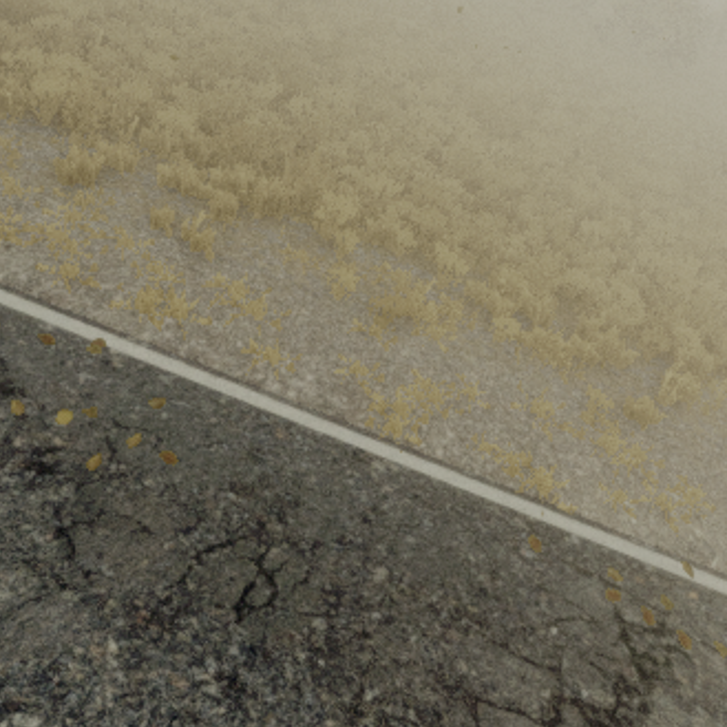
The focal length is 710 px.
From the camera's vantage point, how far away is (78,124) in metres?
8.91

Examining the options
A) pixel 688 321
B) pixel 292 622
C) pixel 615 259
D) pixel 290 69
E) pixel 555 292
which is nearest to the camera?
pixel 292 622

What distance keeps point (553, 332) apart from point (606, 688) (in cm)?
449

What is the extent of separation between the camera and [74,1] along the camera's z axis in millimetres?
11007

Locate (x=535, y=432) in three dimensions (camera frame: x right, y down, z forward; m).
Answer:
(1.82, 0.65, 7.62)

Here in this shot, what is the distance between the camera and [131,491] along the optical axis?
17.9 ft

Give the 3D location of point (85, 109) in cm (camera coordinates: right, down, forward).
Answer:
(-361, -332, 882)

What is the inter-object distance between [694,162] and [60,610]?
601 inches

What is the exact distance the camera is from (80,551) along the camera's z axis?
5026 millimetres

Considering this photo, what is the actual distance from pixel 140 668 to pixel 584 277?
7.50 metres

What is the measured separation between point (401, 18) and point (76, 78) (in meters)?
10.4

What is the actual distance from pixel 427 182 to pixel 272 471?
6.24 metres

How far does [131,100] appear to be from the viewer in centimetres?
946

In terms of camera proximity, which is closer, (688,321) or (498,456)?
(498,456)

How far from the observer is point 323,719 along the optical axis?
4787 millimetres

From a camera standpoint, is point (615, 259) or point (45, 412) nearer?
point (45, 412)

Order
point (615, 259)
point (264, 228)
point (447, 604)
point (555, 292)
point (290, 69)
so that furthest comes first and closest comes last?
point (290, 69), point (615, 259), point (555, 292), point (264, 228), point (447, 604)

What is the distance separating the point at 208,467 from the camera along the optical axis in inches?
229

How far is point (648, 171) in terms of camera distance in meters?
13.5

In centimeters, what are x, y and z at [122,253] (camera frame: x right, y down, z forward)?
(-255, -122, 749)

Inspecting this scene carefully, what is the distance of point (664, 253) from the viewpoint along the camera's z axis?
1173 centimetres

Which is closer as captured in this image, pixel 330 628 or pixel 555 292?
pixel 330 628

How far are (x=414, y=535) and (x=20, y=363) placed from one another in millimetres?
3480
